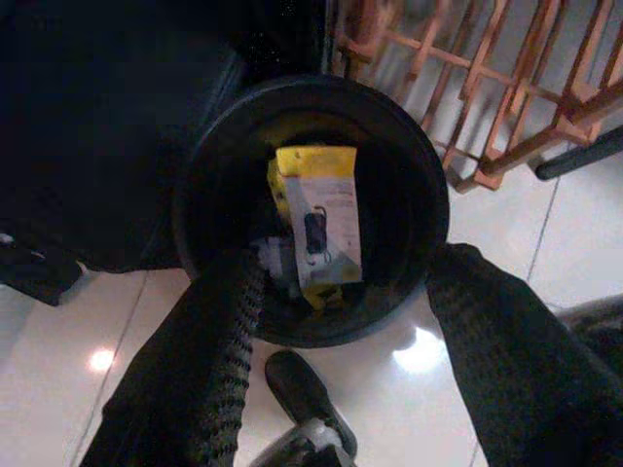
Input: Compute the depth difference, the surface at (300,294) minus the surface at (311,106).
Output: 13.9 cm.
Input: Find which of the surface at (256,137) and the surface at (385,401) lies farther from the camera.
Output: The surface at (385,401).
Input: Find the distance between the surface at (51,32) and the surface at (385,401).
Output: 60.3 cm.
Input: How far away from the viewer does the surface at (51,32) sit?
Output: 37.8 cm.
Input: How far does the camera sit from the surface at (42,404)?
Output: 58.5 cm.
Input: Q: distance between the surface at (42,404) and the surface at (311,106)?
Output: 58.3 cm.
